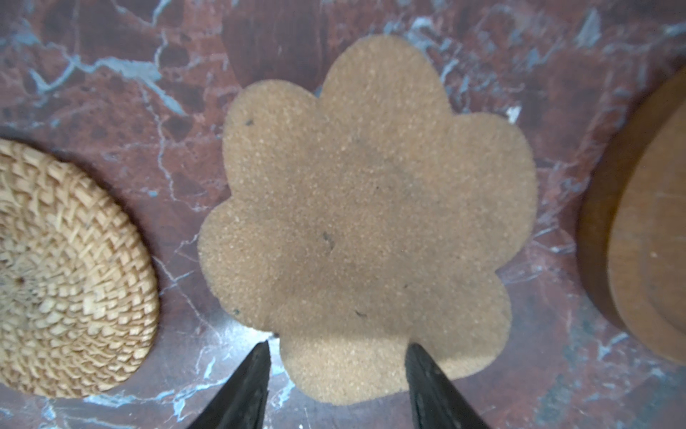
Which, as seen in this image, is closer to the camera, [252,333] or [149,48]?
[149,48]

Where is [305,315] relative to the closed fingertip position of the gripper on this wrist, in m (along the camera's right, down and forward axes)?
(-0.010, -0.014, 0.000)

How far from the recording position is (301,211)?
0.277 feet

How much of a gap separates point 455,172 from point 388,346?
67mm

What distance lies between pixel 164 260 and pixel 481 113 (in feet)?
0.42

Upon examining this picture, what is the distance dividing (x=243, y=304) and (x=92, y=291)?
0.06 meters

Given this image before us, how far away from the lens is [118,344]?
0.332 ft

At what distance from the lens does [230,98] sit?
81 millimetres

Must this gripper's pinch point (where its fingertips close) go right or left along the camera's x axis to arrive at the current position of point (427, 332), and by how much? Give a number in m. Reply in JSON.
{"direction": "right", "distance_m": 0.037}

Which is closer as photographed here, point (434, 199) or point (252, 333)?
point (434, 199)

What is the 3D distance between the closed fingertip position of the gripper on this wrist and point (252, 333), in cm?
3.6

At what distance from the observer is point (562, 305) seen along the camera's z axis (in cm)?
9.6

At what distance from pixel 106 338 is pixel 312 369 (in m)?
0.09

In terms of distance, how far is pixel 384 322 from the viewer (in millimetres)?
93

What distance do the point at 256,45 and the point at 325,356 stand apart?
0.11m

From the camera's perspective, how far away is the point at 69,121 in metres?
0.09

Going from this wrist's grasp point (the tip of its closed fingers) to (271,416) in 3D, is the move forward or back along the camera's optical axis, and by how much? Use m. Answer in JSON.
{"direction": "forward", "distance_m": 0.021}

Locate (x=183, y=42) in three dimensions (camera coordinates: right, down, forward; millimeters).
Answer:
(-48, -52, 78)

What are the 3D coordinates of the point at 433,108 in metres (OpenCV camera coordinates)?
(0.031, -0.031, 0.075)

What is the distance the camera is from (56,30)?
7.8 cm

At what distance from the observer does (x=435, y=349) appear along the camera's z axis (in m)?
0.10

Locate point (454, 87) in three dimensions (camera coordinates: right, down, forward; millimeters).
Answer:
(39, -39, 78)

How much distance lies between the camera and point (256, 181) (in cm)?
8.3

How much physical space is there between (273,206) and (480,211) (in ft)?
0.23
